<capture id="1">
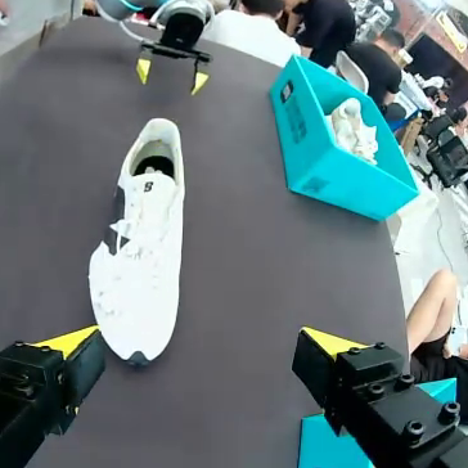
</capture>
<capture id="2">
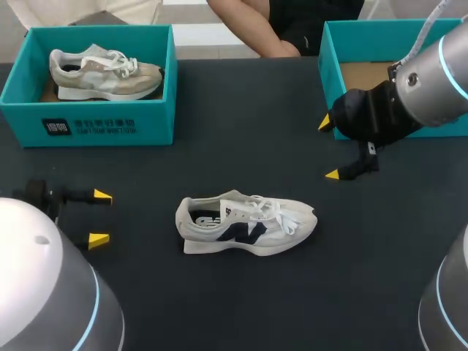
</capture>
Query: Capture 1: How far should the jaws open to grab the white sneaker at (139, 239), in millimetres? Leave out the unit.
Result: 90
